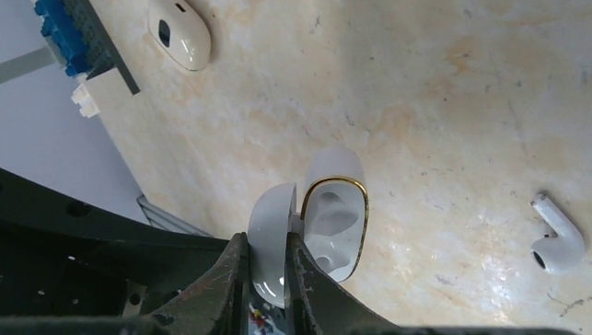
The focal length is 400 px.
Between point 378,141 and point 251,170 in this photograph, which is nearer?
point 378,141

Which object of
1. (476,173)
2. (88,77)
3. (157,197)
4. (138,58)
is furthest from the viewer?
(157,197)

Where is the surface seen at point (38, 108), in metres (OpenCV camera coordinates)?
(-0.400, -0.092, 0.602)

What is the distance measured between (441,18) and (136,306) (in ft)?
0.618

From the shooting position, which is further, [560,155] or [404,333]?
[560,155]

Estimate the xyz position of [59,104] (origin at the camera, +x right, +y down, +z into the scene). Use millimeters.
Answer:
(-377, -100, 620)

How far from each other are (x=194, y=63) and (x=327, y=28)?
0.357 ft

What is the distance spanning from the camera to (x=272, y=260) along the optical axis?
0.404ft

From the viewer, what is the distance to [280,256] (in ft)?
0.401

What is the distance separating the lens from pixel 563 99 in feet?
0.448

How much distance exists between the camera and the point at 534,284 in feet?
0.607

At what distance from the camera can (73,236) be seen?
15.1 centimetres

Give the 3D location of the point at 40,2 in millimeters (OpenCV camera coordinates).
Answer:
(-268, -173, 409)

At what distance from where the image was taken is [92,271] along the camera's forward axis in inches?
7.13

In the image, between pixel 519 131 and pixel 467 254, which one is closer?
pixel 519 131

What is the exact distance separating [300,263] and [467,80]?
0.334ft

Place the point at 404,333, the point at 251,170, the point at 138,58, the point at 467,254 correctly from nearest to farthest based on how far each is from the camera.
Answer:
the point at 404,333 < the point at 467,254 < the point at 251,170 < the point at 138,58

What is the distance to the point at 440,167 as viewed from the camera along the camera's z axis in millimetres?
188

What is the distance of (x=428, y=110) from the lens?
17.7cm

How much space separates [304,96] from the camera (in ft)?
0.761

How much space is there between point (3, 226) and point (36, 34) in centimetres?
56.4

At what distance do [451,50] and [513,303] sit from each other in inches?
5.17

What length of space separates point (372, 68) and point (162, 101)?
26.6 centimetres
